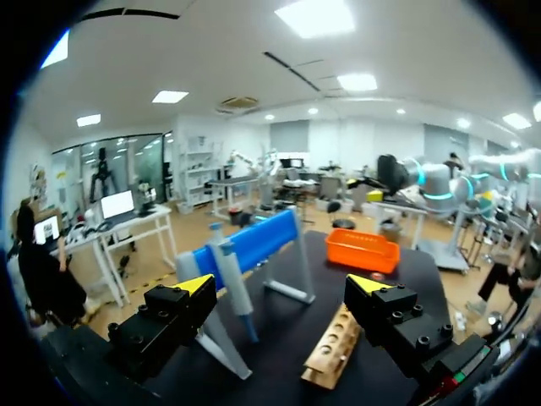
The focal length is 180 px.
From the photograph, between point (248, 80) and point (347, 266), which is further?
point (248, 80)

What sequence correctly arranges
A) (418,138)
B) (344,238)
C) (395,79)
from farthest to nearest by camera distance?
1. (418,138)
2. (395,79)
3. (344,238)

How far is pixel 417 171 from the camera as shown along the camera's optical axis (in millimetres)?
443

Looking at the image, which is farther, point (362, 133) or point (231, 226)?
point (362, 133)

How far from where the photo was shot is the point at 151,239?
2.504 meters

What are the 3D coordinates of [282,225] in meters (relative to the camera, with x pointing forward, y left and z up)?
(0.386, -0.008, -0.030)

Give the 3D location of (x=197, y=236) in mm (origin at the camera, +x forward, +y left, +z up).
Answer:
(2703, 1335, -405)

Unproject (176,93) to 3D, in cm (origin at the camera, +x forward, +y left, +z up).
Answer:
(242.3, 194.2, 222.9)

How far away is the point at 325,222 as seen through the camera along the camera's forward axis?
3232 millimetres

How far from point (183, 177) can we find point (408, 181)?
4.751 meters

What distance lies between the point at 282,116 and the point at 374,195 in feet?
17.825

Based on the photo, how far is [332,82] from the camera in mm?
2534

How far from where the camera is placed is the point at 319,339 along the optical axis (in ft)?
1.108

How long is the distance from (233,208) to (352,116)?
167.13 inches

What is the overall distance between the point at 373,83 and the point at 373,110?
1.615m

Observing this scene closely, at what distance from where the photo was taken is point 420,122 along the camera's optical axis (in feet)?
11.136

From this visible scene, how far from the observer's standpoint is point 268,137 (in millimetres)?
6439

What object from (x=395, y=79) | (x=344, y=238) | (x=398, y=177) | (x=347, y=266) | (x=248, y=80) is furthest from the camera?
(x=248, y=80)

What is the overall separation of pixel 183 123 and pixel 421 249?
5.621 meters

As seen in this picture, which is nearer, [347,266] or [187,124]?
[347,266]

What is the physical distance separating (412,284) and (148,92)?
159.42 inches

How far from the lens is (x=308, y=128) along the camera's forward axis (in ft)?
17.796

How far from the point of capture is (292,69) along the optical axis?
2152mm
